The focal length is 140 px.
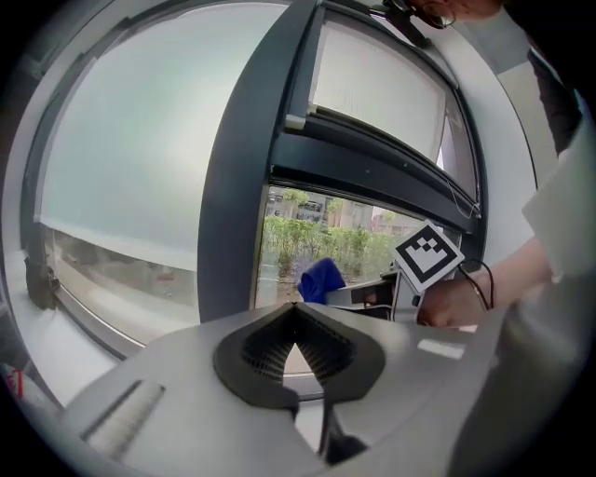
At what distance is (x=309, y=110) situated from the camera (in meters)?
0.191

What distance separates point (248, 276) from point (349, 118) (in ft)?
1.036

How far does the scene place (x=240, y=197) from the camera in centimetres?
16.3

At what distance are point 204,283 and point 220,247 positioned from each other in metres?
0.058

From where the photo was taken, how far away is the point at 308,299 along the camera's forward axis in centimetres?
21.8

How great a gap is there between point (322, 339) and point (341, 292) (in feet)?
0.420

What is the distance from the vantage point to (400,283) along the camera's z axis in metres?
0.125

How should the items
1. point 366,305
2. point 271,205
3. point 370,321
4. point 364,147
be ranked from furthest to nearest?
1. point 271,205
2. point 364,147
3. point 366,305
4. point 370,321

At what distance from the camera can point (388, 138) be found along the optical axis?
22.1 centimetres

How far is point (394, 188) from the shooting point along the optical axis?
0.253 m

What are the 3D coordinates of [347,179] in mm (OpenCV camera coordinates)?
(93, -104, 234)

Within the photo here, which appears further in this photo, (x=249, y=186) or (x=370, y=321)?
(x=249, y=186)

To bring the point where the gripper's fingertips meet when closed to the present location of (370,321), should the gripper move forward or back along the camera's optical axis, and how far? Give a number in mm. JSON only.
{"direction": "back", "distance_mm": 39}

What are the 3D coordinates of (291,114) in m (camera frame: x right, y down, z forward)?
(-0.007, -0.198, 0.184)

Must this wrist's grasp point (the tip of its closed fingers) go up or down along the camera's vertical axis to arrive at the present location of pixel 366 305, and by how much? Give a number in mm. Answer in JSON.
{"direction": "down", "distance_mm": 35}

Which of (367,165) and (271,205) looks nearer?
(367,165)

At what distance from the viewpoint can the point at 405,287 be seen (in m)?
0.120

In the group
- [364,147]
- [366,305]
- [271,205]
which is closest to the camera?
[366,305]

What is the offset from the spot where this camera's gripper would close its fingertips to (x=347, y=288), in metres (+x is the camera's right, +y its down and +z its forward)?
(0.064, 0.018, 0.073)

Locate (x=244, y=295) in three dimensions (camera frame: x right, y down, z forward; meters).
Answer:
(-0.071, 0.081, 0.177)

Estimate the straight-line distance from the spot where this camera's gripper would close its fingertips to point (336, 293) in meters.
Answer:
0.106

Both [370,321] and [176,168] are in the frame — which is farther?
[176,168]

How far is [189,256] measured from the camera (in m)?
0.277

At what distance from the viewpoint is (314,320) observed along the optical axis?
0.082 metres

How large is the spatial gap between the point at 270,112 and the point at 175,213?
28.6cm

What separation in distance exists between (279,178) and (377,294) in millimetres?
258

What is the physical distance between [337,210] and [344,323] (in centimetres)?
33.0
